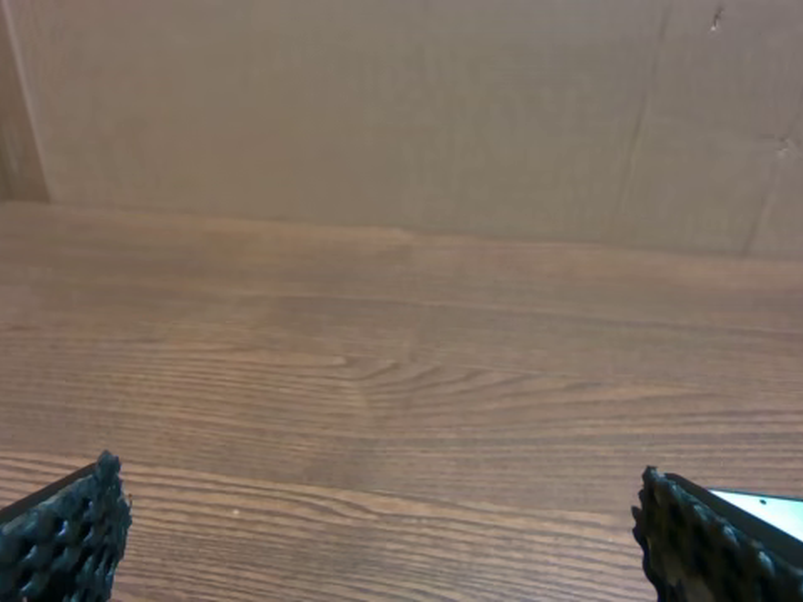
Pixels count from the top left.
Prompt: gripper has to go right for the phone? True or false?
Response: True.

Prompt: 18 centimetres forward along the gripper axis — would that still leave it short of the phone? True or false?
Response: False.

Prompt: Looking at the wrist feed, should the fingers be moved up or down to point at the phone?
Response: Down.

